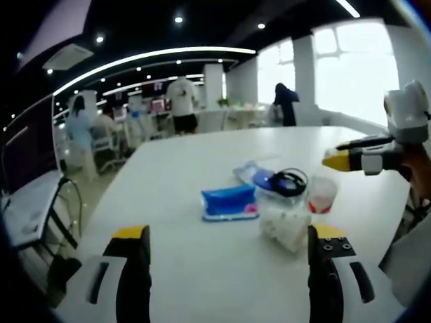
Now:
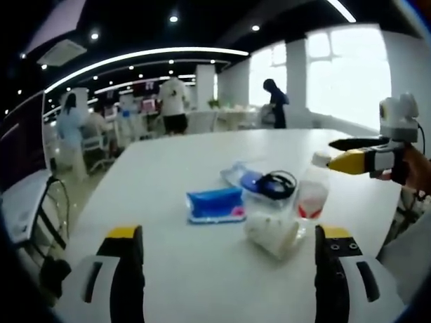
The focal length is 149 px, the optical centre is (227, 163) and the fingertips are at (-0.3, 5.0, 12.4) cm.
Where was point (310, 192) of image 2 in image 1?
[321, 189]
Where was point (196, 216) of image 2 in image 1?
[209, 214]
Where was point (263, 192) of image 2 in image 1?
[275, 190]
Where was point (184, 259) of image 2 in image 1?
[198, 255]
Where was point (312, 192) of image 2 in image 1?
[322, 189]
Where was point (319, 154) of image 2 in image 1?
[329, 151]
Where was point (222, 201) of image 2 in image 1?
[235, 198]
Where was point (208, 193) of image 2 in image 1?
[222, 191]
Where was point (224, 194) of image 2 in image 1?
[237, 192]
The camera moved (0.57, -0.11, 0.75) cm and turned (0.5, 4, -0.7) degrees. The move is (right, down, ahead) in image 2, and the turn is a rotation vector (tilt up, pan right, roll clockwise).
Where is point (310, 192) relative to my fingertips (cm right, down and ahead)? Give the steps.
In image 1: (321, 189)
Lens distortion: too large to triangulate
Depth by eye: about 20.5 cm
Right of the camera: about 13.1 cm
Down from the camera: about 4.5 cm
From the fingertips = (right, down, depth) - fingertips = (13.1, 4.5, 20.5) - (-0.3, 5.0, 12.4) = (13.4, -0.5, 8.1) cm
Between the fingers? no
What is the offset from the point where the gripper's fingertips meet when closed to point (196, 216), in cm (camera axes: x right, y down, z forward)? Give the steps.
In image 1: (209, 214)
Lens distortion: small
Without the rotation = (209, 214) rotated by (-0.5, -4, 0.7) degrees = (198, 216)
Disparity in x = 198 - 196 = 2 px, too small to triangulate
Depth by eye: about 30.7 cm
Right of the camera: about -6.9 cm
Down from the camera: about 11.6 cm
From the fingertips = (right, down, depth) - fingertips = (-6.9, 11.6, 30.7) - (-0.3, 5.0, 12.4) = (-6.6, 6.6, 18.3) cm
Between the fingers? no
